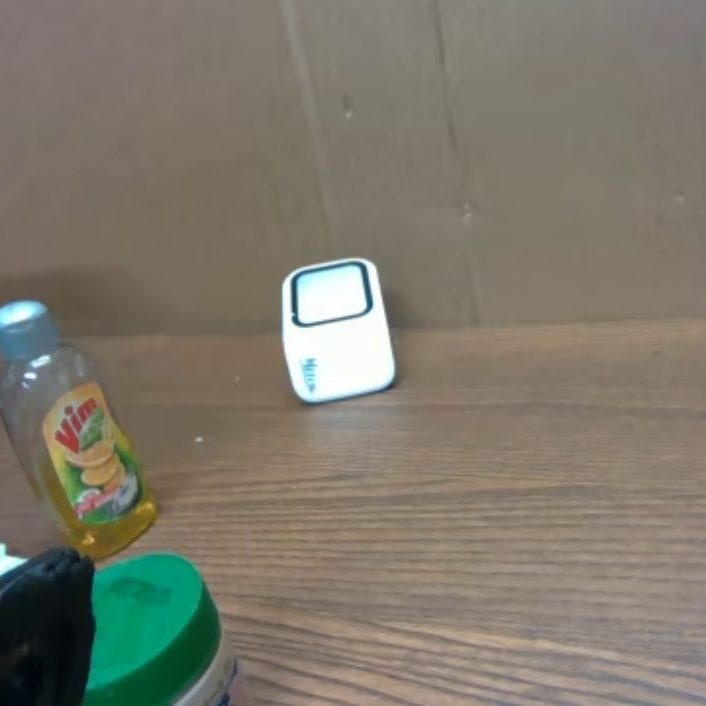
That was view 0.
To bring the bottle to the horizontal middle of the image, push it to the right.
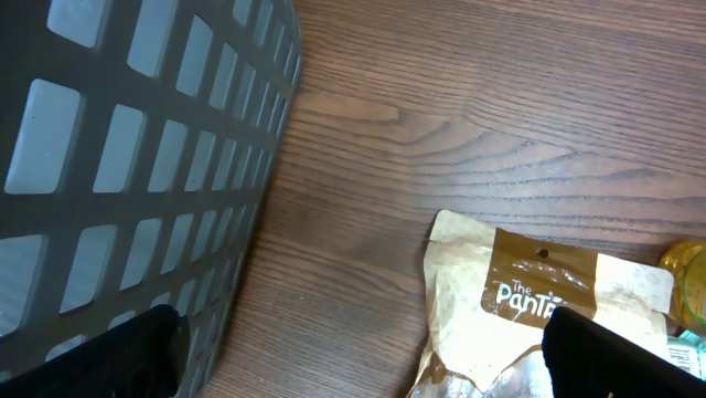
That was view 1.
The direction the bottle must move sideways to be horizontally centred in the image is left.
